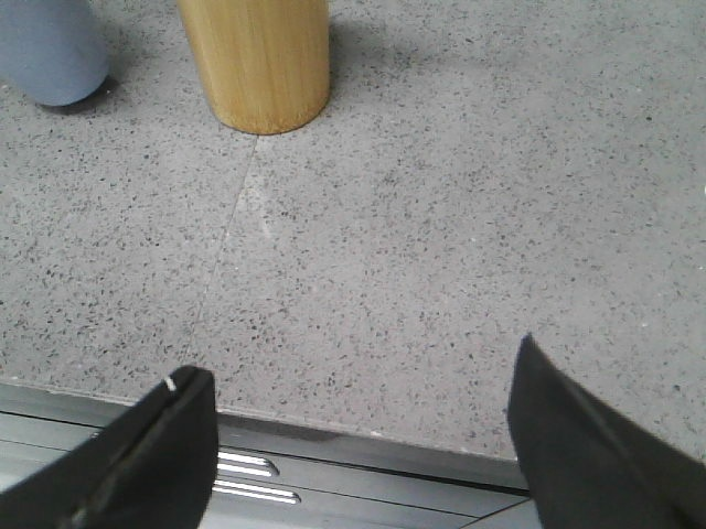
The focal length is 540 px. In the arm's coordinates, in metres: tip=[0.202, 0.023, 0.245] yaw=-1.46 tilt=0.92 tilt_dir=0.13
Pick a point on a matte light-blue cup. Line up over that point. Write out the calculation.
Matte light-blue cup: at (52, 46)
Where the gripper would land: (371, 499)
Gap right in the image ~ -0.167 m
Gap up in the image ~ 0.221 m
Image right, in the arm's axes = (cos(yaw), sin(yaw)) = (cos(-1.46), sin(-1.46)) = (0.111, -0.994)
Image up, in the arm's axes = (-sin(yaw), cos(yaw)) = (0.994, 0.111)
Move = gap right * image right + gap up * image up = -0.167 * (0.111, -0.994) + 0.221 * (0.994, 0.111) = (0.201, 0.191) m
New position = tip + move = (0.202, 0.023) + (0.201, 0.191) = (0.403, 0.214) m
Distance to move = sqrt(0.201**2 + 0.191**2) = 0.277 m
Lined up already (within 0.02 m)? 0.277 >= 0.02, so no
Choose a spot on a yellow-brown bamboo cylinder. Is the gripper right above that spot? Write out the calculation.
Yellow-brown bamboo cylinder: at (260, 50)
Where the gripper would land: (371, 499)
Gap right in the image ~ -0.050 m
Gap up in the image ~ 0.204 m
Image right, in the arm's axes = (cos(yaw), sin(yaw)) = (cos(-1.46), sin(-1.46)) = (0.111, -0.994)
Image up, in the arm's axes = (-sin(yaw), cos(yaw)) = (0.994, 0.111)
Move = gap right * image right + gap up * image up = -0.050 * (0.111, -0.994) + 0.204 * (0.994, 0.111) = (0.197, 0.072) m
New position = tip + move = (0.202, 0.023) + (0.197, 0.072) = (0.399, 0.095) m
Distance to move = sqrt(0.197**2 + 0.072**2) = 0.210 m
Lined up (within 0.02 m)? 0.210 >= 0.02, so no
